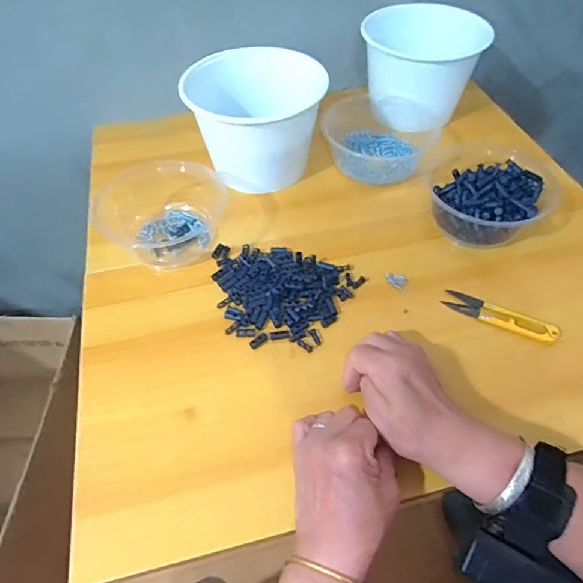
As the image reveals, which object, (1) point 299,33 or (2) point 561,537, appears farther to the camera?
(1) point 299,33

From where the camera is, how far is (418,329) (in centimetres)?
42.6

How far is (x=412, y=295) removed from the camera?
0.450 metres

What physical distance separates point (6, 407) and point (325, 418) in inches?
31.08

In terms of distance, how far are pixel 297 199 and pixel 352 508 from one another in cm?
35.0

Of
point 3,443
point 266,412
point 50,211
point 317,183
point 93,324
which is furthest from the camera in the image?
point 3,443

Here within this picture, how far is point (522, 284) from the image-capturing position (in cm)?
44.6

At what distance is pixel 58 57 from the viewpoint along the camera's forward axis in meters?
0.586

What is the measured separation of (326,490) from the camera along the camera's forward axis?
0.968 feet

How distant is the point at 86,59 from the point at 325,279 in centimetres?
44.6

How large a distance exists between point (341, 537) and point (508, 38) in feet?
2.320

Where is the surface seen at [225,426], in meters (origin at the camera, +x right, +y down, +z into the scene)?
(-0.055, 0.113, 0.379)

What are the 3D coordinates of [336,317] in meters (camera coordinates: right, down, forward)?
(0.043, 0.025, 0.436)

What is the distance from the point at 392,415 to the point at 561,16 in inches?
26.72

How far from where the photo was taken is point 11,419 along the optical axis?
2.867 ft

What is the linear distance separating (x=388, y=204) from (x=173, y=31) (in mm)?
367

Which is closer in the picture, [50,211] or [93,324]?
[93,324]

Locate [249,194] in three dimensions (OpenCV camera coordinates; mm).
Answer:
(-51, -117, 547)

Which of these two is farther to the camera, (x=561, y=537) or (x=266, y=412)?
(x=266, y=412)

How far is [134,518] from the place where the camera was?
0.332m

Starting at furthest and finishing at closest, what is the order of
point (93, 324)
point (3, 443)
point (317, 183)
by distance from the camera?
point (3, 443)
point (317, 183)
point (93, 324)

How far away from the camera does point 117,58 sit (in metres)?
0.604

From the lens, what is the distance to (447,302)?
443 millimetres
